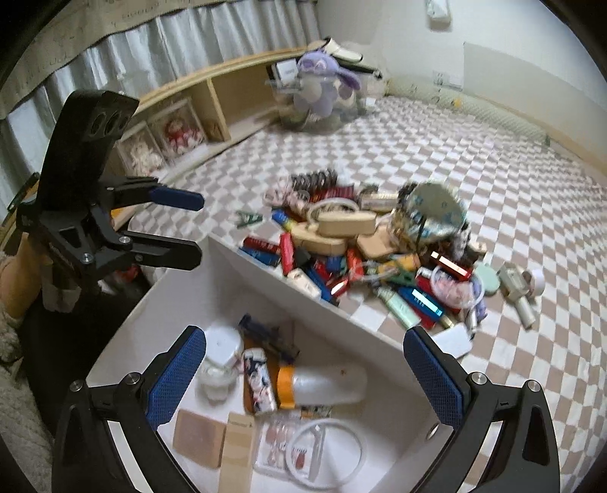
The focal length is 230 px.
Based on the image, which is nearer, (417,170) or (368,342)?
(368,342)

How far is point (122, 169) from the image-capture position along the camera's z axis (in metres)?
0.531

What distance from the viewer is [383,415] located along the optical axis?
0.198 m

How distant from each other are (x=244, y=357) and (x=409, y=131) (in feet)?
2.674

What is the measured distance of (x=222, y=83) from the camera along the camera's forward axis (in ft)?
2.264

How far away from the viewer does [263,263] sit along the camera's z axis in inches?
14.56

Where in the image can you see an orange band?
(286, 387)

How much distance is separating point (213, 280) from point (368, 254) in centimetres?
21.1

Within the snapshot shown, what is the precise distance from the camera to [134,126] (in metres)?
0.486

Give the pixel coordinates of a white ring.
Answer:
[326,451]

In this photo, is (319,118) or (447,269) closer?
(447,269)

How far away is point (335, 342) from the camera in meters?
0.245

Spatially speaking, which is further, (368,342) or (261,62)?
(261,62)

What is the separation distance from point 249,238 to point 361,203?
0.656 ft

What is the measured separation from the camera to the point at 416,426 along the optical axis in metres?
0.179

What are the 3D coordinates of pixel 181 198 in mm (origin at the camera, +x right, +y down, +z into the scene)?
(-123, -61, 203)

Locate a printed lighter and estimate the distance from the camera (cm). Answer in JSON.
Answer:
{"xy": [258, 383], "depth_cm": 22.5}

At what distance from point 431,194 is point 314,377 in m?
0.264

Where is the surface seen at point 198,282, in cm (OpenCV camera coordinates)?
(-13.5, 2.8, 27.4)

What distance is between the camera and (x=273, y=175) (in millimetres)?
552
